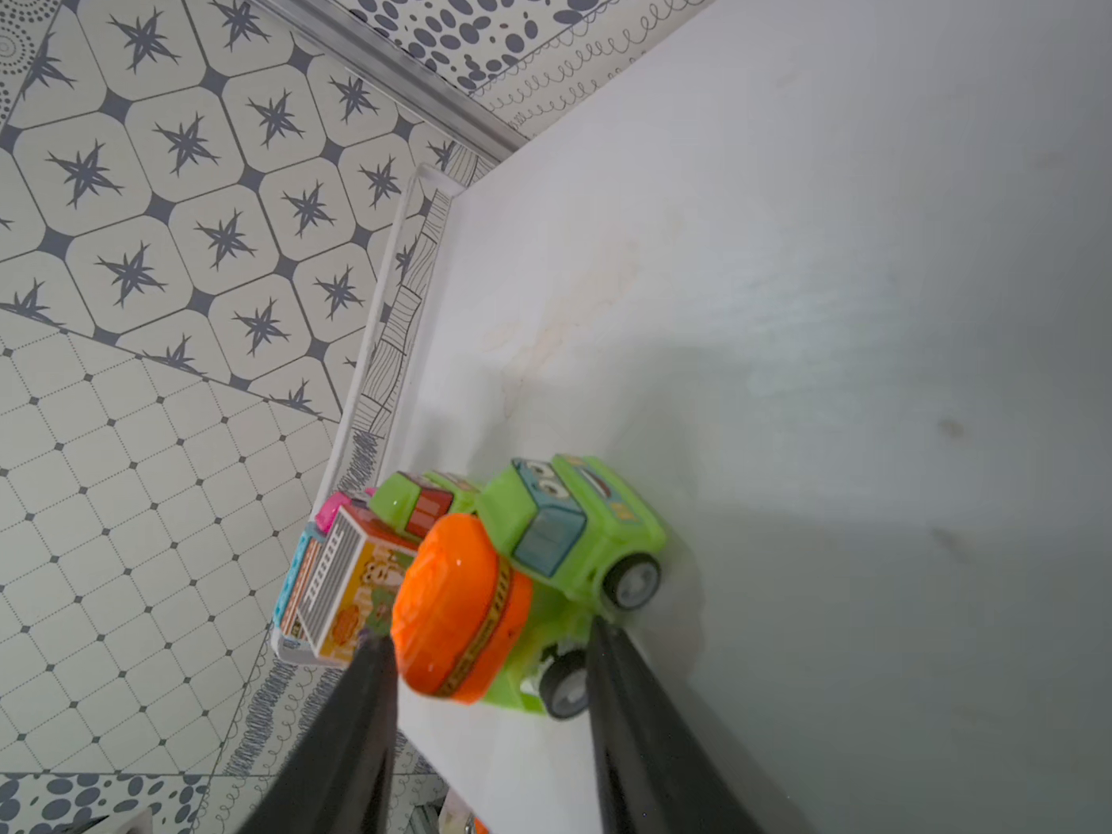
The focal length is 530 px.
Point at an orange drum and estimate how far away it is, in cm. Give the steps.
Pixel: (465, 599)
Endpoints: (415, 689), (493, 547)
Size in the image = √((493 − 415)² + (689 − 547)²) = 162 px
Real size ≈ 2.8 cm
Distance = focal length × real size / size in the image = 530 × 2.8 / 162 = 9.2 cm
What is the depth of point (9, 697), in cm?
45.1
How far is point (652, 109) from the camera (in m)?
0.153
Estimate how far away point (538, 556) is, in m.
0.095
